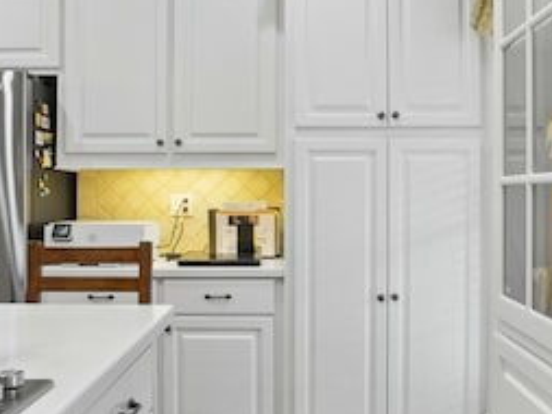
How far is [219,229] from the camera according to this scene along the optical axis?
380 cm

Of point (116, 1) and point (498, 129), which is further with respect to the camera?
point (116, 1)

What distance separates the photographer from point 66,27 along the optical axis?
3748 mm

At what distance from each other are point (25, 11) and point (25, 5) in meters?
0.03

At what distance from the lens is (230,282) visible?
3500 millimetres

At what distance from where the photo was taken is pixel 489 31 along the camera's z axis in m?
3.26

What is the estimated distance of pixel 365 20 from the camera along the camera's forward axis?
341cm

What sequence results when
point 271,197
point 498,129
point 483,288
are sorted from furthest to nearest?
point 271,197
point 483,288
point 498,129

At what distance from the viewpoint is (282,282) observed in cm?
350

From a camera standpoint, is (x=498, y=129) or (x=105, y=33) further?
(x=105, y=33)

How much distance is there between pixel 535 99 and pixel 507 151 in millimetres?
216

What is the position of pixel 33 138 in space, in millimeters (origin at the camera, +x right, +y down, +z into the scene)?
(-1075, -306, 3535)

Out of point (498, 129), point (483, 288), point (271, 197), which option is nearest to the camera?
point (498, 129)

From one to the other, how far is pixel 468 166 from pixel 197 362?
1.47 m

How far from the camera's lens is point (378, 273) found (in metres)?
3.40

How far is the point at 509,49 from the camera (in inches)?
75.2

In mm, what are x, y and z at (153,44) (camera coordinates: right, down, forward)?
(-572, -764, 3723)

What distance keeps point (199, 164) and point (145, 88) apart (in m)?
0.44

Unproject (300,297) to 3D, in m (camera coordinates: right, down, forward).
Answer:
(0.11, 0.39, 3.41)

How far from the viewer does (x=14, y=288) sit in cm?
349

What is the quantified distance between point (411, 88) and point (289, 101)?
0.53 m

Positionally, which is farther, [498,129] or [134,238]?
[134,238]

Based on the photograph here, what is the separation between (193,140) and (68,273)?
830 mm
